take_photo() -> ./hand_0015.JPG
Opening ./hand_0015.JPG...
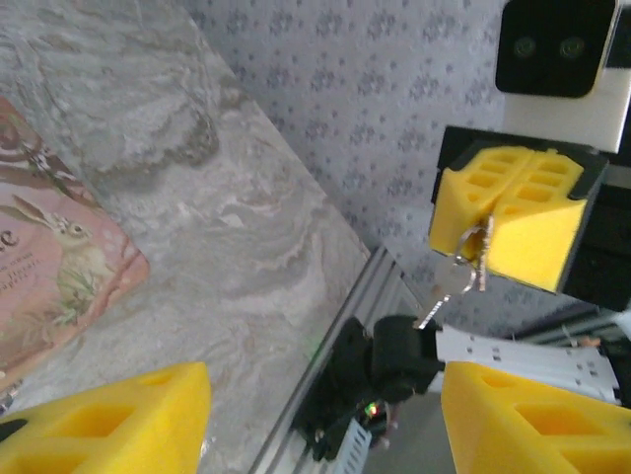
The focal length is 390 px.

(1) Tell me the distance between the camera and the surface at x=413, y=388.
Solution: 40.4 cm
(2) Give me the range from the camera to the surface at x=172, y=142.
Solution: 49.5 cm
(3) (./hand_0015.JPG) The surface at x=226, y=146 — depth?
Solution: 56.5 cm
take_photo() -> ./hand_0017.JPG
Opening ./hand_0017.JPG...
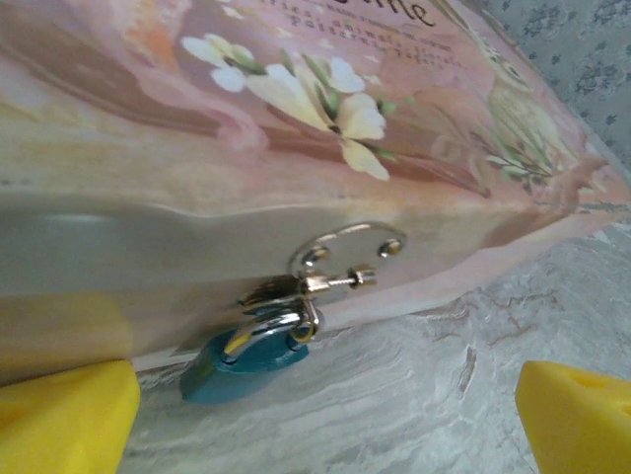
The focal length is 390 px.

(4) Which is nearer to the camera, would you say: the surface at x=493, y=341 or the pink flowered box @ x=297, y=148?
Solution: the pink flowered box @ x=297, y=148
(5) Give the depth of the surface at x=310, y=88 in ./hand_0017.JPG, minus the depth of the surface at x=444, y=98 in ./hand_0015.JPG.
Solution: -51.6 cm
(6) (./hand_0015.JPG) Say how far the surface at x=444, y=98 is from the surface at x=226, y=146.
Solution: 33.6 cm
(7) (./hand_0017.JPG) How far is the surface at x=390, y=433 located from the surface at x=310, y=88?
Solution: 12.1 cm
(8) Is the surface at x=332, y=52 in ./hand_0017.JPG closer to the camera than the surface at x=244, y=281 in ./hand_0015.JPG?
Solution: yes
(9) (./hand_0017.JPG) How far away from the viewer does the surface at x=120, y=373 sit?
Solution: 8.8 cm
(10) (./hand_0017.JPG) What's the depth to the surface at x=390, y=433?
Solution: 13.7 cm
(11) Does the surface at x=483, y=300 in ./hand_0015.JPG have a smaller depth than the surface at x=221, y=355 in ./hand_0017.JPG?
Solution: no
